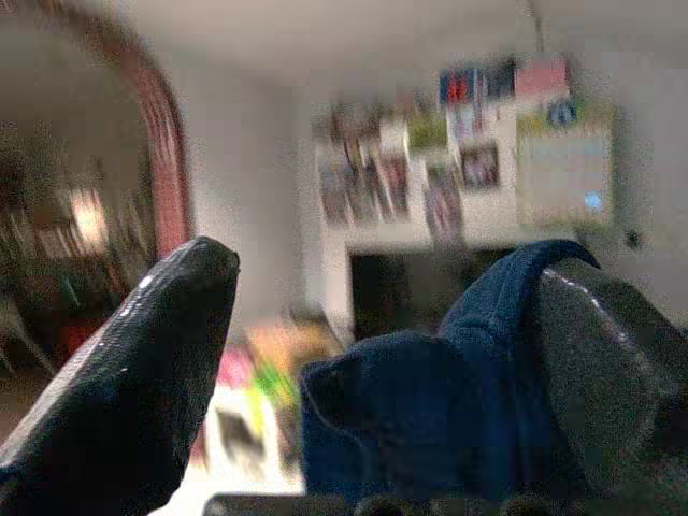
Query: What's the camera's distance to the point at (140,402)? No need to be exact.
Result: 6 cm.
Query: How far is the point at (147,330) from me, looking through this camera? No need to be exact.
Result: 6 cm.
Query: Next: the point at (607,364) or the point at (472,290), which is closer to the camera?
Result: The point at (607,364).
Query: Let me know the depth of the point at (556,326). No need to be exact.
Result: 8 cm.
